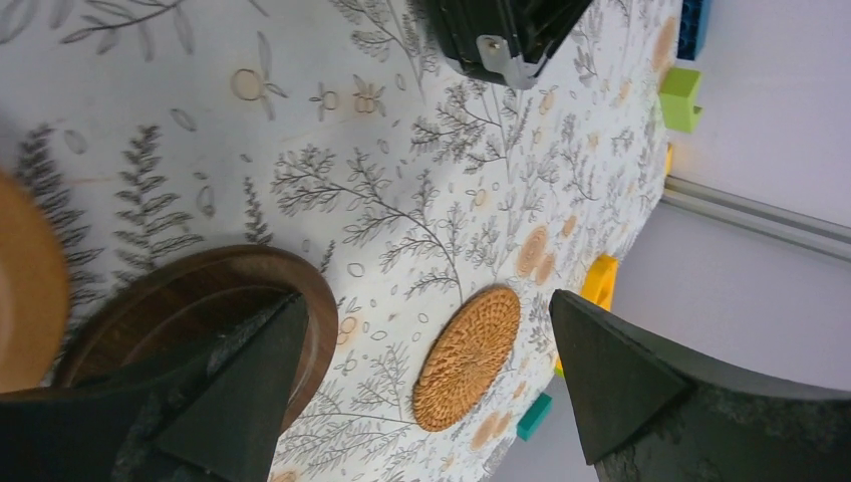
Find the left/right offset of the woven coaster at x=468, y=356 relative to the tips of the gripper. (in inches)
Roughly 1.0 inches right.
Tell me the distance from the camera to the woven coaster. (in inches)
The depth is 11.0 inches.
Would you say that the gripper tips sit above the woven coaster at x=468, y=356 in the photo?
Yes.
